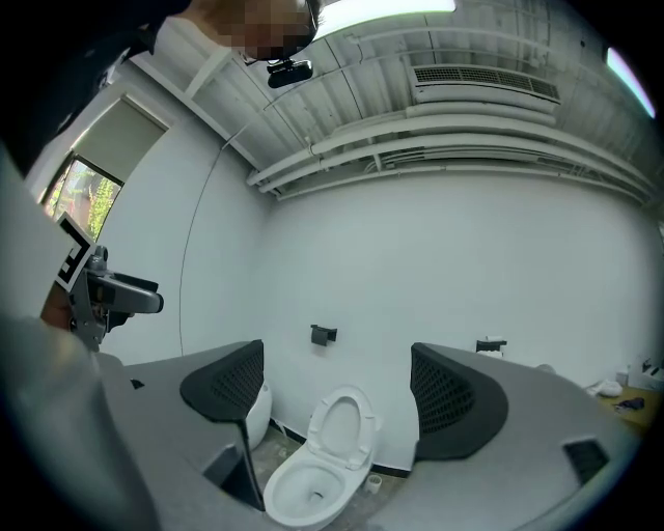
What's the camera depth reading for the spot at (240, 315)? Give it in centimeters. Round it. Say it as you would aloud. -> One hundred sixty centimetres
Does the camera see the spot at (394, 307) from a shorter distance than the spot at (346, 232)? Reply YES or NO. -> YES
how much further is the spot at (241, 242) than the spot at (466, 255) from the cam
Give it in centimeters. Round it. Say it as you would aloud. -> Seventy-five centimetres
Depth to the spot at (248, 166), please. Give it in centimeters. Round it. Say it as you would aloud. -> One hundred sixty-one centimetres
